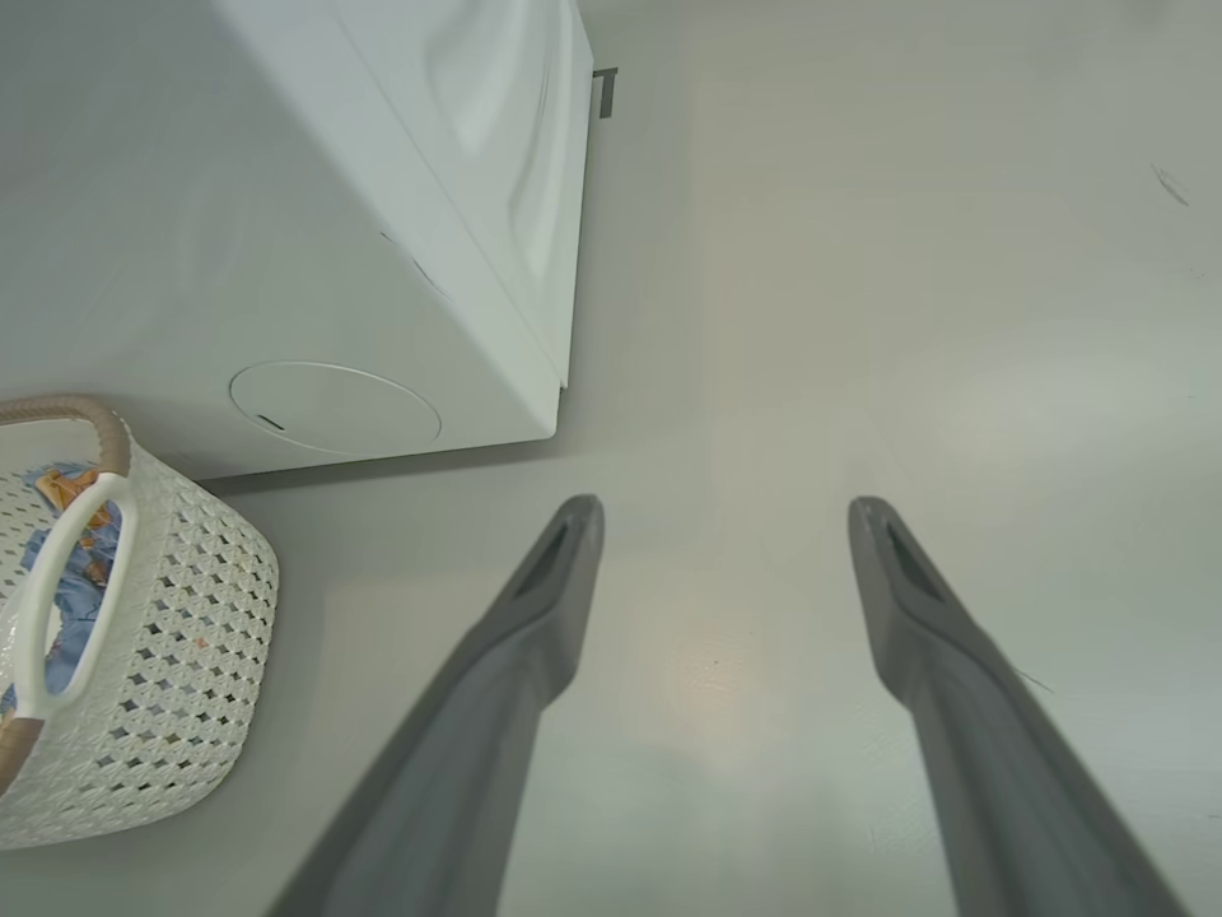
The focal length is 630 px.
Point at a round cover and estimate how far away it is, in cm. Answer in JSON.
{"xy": [332, 406], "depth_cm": 36.3}
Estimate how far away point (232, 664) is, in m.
0.365
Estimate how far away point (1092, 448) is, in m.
0.377
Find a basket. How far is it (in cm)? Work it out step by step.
Position in the image: (167, 637)
Edges: (83, 396), (83, 838)
Size in the image = 838 - 396 = 442 px
Actual size ≈ 22.4 cm
Distance from the camera = focal length · actual size / size in the image = 630 · 22.4 / 442 = 31.9 cm
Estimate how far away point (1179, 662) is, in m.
0.316
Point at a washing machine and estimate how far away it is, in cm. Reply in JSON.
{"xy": [266, 191], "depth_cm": 23.3}
